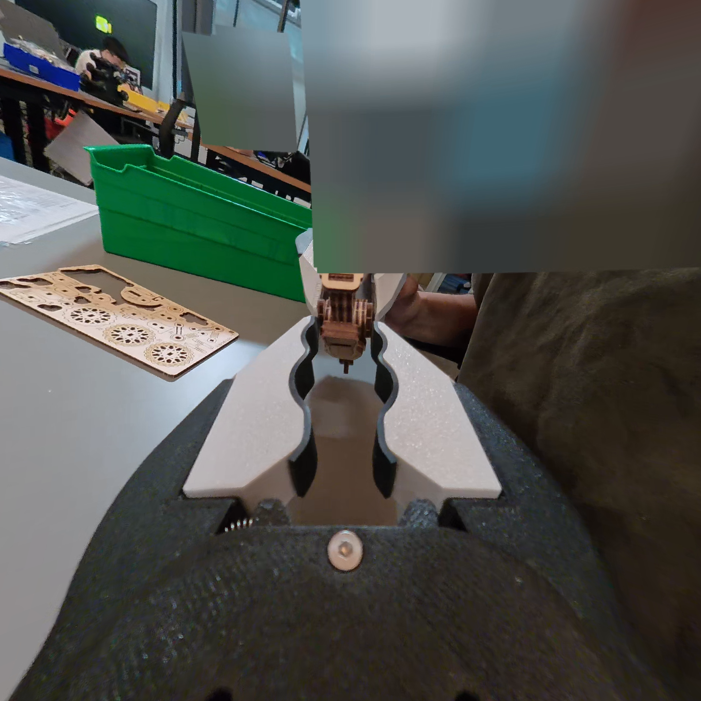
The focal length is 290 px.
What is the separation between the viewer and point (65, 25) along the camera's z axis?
3.82 m

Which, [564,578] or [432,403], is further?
[432,403]

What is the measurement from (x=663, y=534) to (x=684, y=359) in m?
0.08

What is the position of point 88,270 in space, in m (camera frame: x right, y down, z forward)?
(-0.260, -0.079, 0.293)

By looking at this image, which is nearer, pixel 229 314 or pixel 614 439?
pixel 614 439

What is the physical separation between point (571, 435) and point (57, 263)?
452mm

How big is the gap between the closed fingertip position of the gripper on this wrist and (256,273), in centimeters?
28.4

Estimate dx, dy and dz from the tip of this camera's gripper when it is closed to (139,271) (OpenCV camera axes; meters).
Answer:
(-0.239, -0.076, 0.181)

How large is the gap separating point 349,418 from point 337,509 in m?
0.09

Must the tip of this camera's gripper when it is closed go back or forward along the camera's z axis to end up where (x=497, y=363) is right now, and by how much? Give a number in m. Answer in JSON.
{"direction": "forward", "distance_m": 0.106}

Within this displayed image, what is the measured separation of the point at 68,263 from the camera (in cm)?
29.2

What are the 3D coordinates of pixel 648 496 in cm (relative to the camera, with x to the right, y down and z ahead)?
(14.1, 6.9, 13.9)

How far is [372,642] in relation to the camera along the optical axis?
0.134ft

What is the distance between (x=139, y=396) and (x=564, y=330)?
0.29 metres

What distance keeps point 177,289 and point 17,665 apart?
30.3cm

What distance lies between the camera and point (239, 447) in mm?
72

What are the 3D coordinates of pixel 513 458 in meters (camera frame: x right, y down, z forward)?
(0.039, 0.026, 0.070)

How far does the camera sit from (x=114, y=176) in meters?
0.29

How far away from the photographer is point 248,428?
0.08 metres

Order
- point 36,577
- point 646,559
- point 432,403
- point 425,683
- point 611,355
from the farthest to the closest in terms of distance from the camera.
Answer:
point 611,355 > point 646,559 > point 36,577 > point 432,403 > point 425,683

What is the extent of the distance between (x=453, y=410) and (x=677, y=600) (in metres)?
0.15

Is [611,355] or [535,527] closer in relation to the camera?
[535,527]

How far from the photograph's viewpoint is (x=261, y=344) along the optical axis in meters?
0.31

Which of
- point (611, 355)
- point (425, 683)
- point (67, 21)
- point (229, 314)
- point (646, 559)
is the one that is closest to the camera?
point (425, 683)

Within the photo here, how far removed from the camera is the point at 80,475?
5.80 inches

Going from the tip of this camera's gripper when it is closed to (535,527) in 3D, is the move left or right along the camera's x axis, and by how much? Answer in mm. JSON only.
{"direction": "right", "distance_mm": 36}

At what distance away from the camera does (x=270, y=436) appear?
0.07 m
